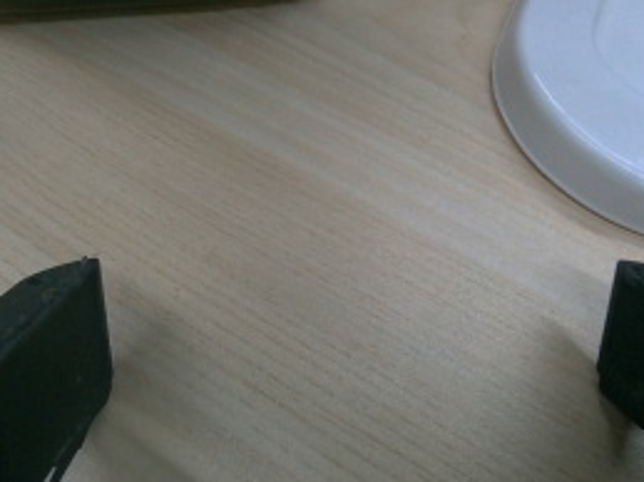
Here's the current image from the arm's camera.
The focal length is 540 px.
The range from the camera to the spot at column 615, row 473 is 3.6 inches.
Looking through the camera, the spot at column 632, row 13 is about 5.1 inches away.
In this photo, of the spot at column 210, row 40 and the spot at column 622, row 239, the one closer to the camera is the spot at column 622, row 239.
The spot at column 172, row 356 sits 3.9 inches from the camera.
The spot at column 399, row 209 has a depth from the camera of 4.5 inches.
